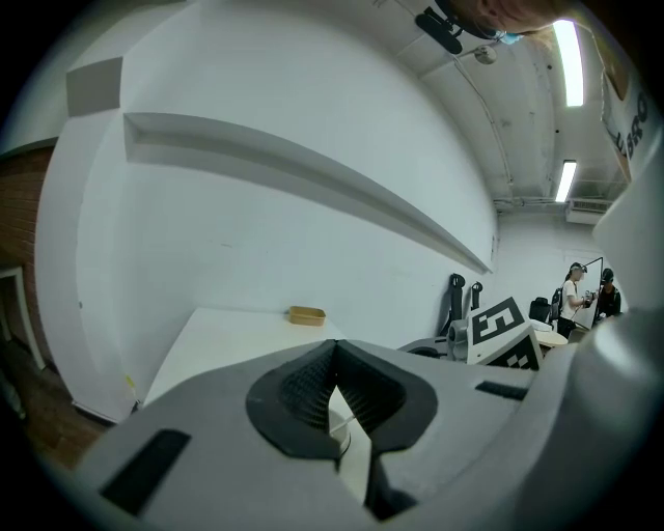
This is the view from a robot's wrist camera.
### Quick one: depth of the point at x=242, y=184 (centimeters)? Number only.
58.6

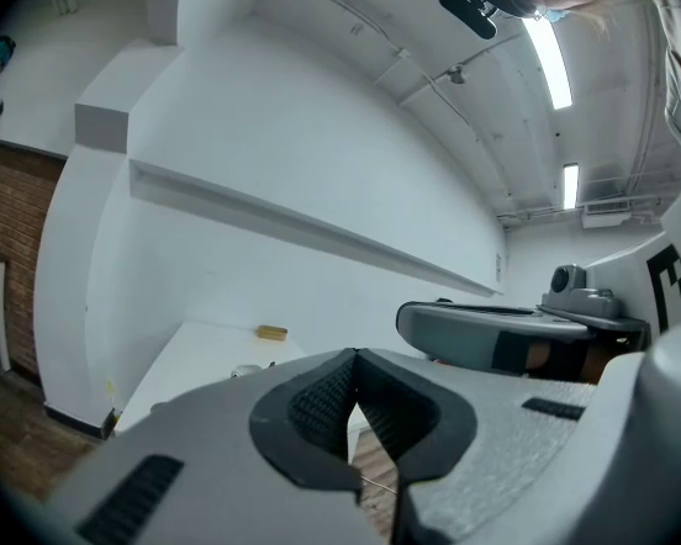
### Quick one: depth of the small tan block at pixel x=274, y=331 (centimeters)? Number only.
108.1

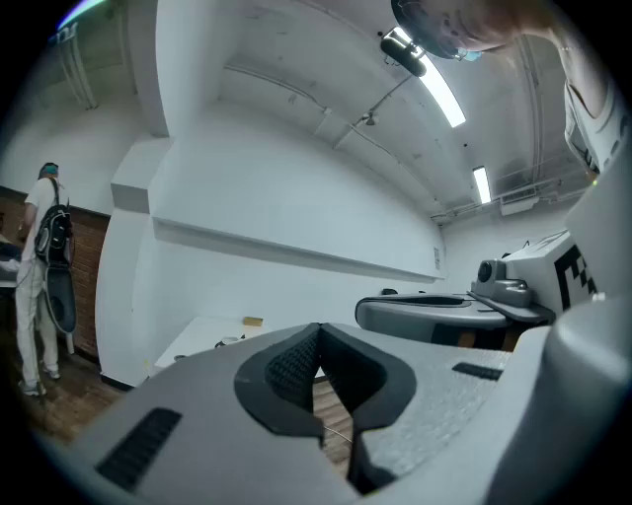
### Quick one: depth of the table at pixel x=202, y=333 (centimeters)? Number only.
72.2

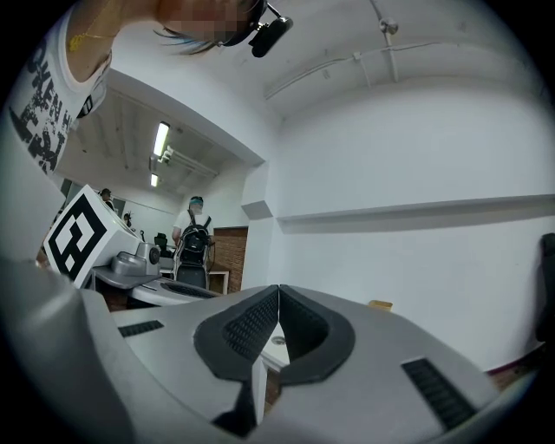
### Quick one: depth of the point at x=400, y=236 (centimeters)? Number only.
78.6

